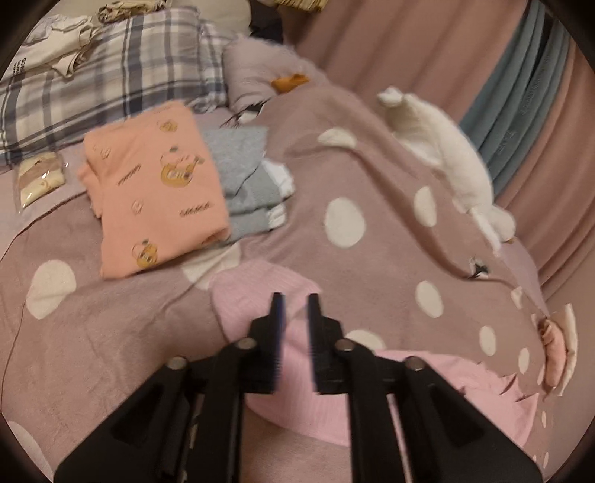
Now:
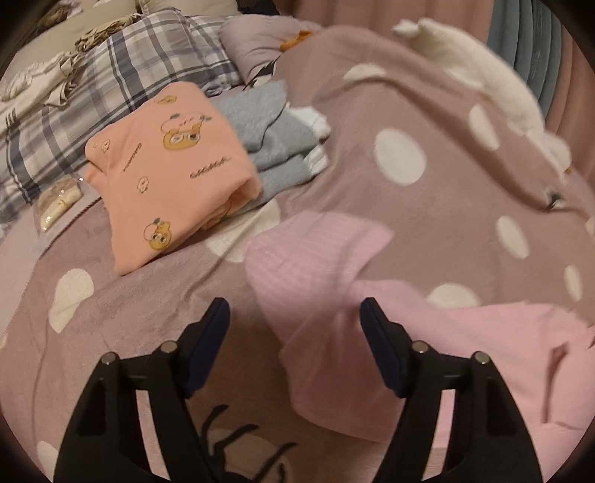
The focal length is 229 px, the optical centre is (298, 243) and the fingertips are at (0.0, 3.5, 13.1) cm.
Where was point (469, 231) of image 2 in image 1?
[388, 291]
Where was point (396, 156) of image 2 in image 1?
[341, 223]
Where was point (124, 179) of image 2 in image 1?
[118, 192]
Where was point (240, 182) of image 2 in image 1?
[217, 229]
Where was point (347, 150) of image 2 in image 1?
[303, 211]
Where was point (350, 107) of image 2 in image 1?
[315, 172]
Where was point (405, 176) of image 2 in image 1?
[344, 240]
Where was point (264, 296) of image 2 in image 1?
[226, 320]
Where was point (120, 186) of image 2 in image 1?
[115, 198]
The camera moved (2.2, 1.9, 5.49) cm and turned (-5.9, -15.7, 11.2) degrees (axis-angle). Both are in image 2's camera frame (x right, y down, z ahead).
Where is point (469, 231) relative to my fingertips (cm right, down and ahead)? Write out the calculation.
In image 1: (388, 291)
Lens distortion: too large to triangulate
Depth by eye ≈ 20.1 cm
Right of the camera ≈ 19.0 cm
Down from the camera ≈ -1.3 cm
Offset = (right, down, depth) - fingertips = (19.0, -1.3, 20.1) - (0.0, 3.5, 13.1) = (19.0, -4.8, 7.0) cm
Would the fingertips close on that exact spot? no
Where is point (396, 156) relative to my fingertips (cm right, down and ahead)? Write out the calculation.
In image 1: (341, 223)
Lens distortion: too large to triangulate
Depth by eye ≈ 22.3 cm
Right of the camera ≈ 10.8 cm
Down from the camera ≈ -9.6 cm
Offset = (right, down, depth) - fingertips = (10.8, -9.6, 22.3) - (0.0, 3.5, 13.1) = (10.8, -13.1, 9.2) cm
Would the fingertips close on that exact spot? no
